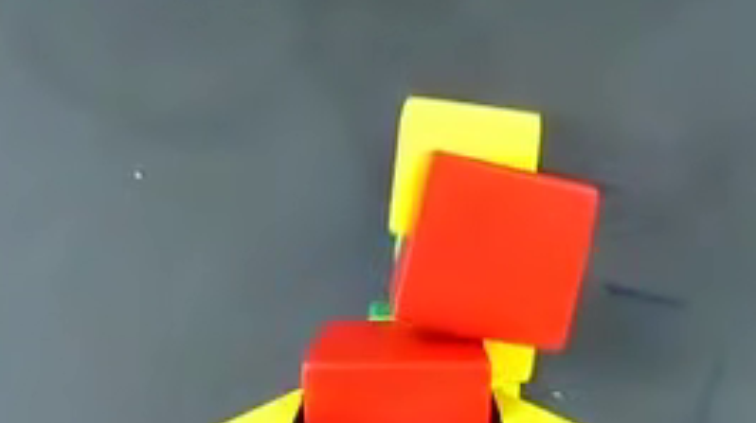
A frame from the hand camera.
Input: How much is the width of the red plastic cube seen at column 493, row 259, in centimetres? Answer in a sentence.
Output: The red plastic cube seen at column 493, row 259 is approximately 3.0 cm in width.
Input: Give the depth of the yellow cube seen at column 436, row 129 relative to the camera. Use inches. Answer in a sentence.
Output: Measured from the camera, the yellow cube seen at column 436, row 129 is 5.1 in away.
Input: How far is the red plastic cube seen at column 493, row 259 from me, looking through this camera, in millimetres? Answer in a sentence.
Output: The estimated depth of the red plastic cube seen at column 493, row 259 from the camera is 98 mm.
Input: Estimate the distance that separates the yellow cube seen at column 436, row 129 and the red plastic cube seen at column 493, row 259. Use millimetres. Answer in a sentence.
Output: The actual distance between the yellow cube seen at column 436, row 129 and the red plastic cube seen at column 493, row 259 is close to 40 mm.
